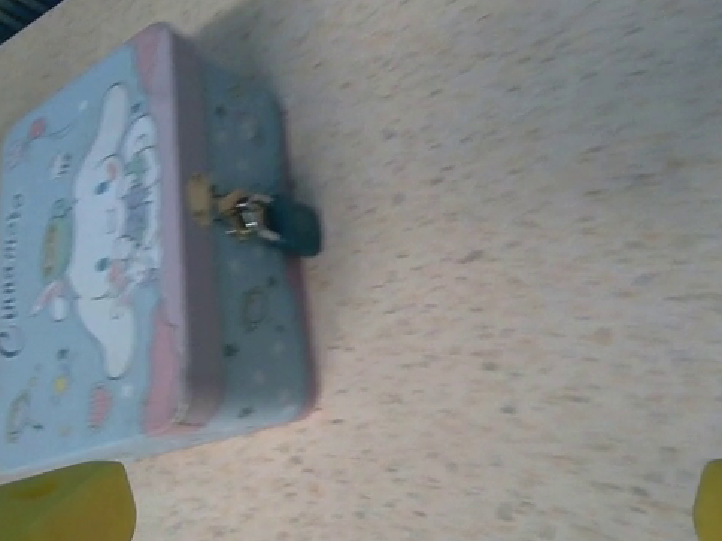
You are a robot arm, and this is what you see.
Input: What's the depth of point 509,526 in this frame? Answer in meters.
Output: 0.204 m
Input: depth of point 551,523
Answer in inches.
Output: 7.7 in
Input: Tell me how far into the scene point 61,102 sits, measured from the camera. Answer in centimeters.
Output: 28.8 cm
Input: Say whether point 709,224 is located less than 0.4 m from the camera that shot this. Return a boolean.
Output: True
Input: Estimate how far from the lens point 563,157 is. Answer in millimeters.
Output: 219 mm
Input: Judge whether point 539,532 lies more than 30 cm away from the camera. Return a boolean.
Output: False
